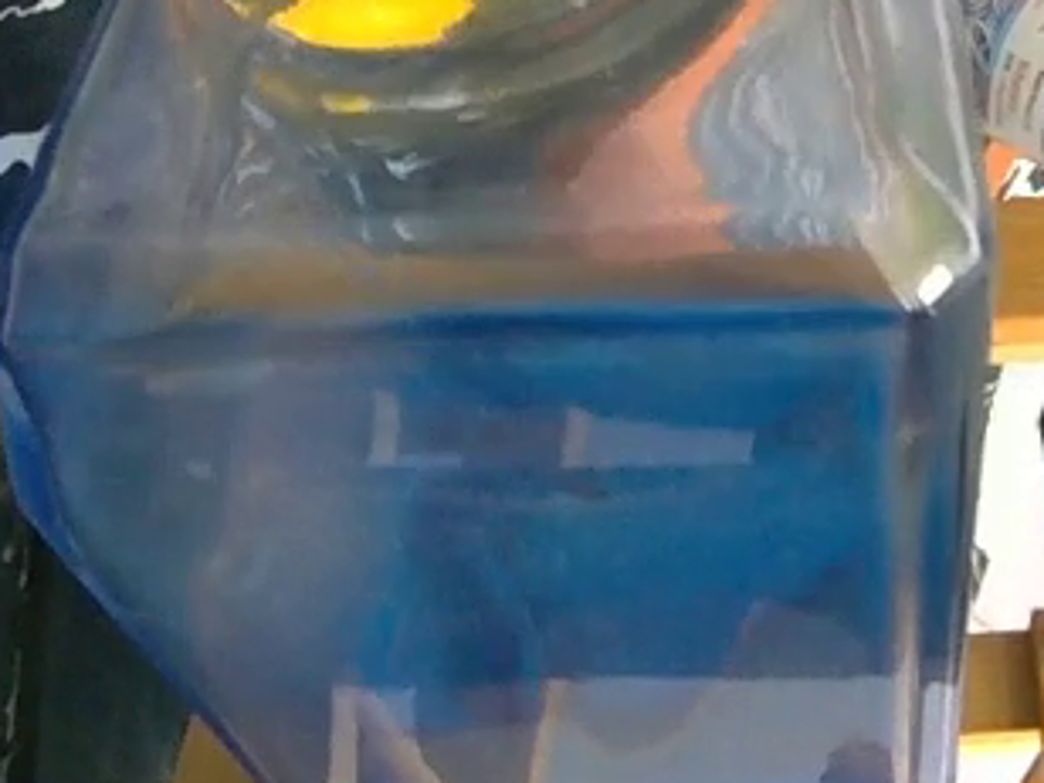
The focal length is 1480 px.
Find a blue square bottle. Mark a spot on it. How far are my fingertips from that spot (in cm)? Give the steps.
Where the fingertips would meet: at (653, 373), depth ≈ 14.9 cm
Blue square bottle: at (476, 489), depth ≈ 7.9 cm
Forward = object depth - fingertip depth = 7.9 - 14.9 = -7.0 cm
Right of the fingertips ≈ -0.6 cm
Down from the fingertips ≈ -0.2 cm
Distance = sqrt(forward^2 + right^2 + down^2) = sqrt((-7.0)^2 + (-0.6)^2 + (-0.2)^2) = 7.0 cm
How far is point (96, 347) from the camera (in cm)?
7.2
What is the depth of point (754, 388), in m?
0.074
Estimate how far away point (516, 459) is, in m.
0.078
